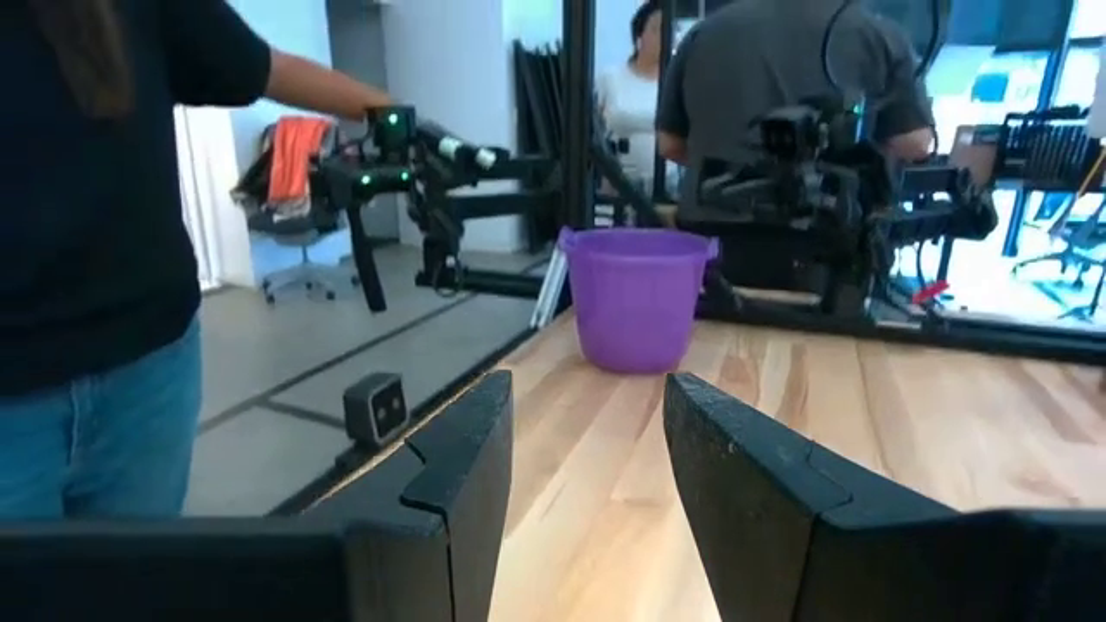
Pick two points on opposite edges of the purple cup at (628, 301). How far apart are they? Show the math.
Physical span ≈ 12.7 cm
Edge pixels: (572, 301), (697, 301)
Span in the image = 697 − 572 = 125 px
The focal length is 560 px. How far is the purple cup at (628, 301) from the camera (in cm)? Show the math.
Distance from the camera = focal length × physical span / span in the image = 560 × 12.7 / 125 = 56.9 cm
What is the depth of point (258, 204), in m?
4.55
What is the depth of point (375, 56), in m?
5.21
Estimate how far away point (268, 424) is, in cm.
240.0
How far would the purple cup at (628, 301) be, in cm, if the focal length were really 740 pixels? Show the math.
Distance from the camera = focal length × physical span / span in the image = 740 × 12.7 / 125 = 75.2 cm
